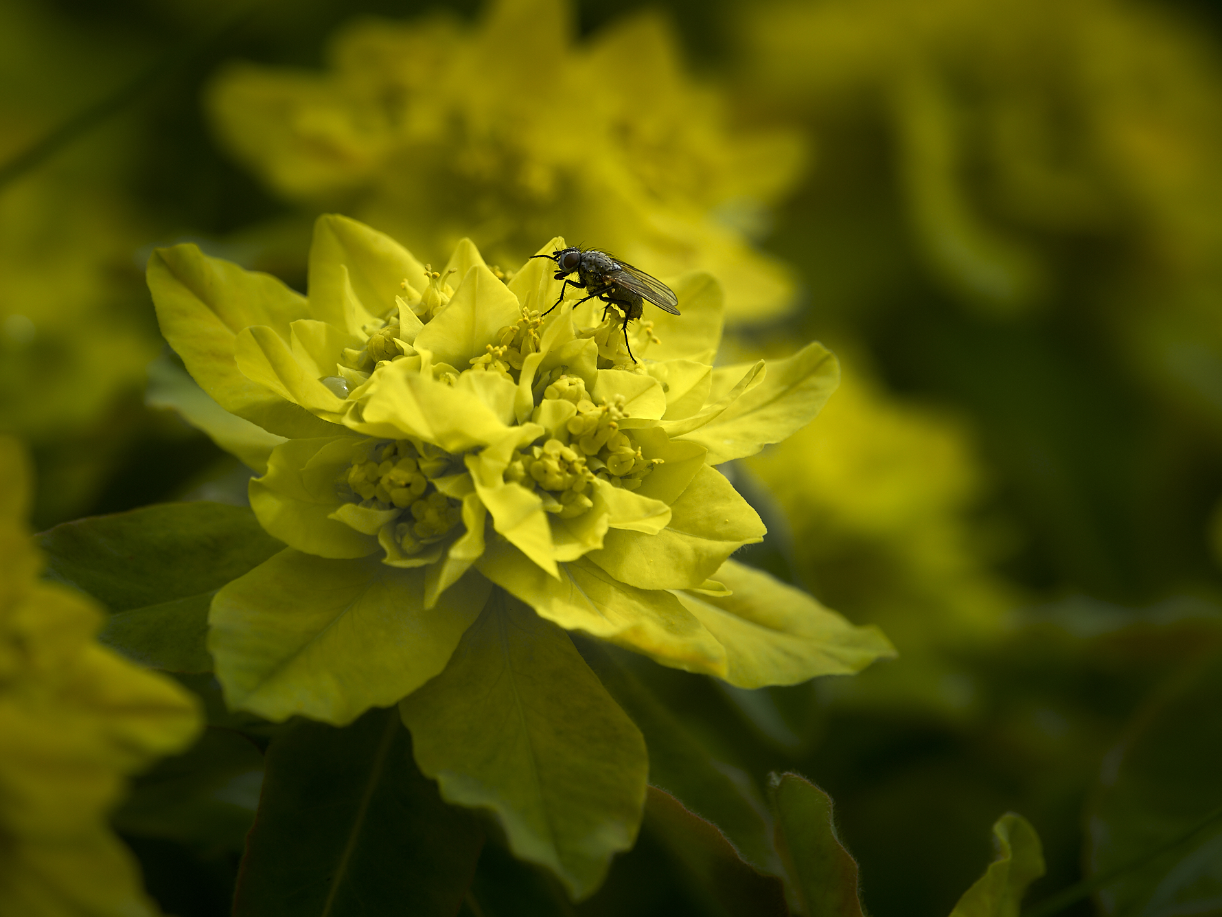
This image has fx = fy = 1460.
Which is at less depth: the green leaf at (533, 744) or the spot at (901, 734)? the green leaf at (533, 744)
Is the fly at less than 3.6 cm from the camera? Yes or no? no
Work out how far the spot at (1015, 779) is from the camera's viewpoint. 10.5 cm
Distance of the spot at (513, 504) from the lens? 6.3 cm
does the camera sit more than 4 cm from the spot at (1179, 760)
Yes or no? yes
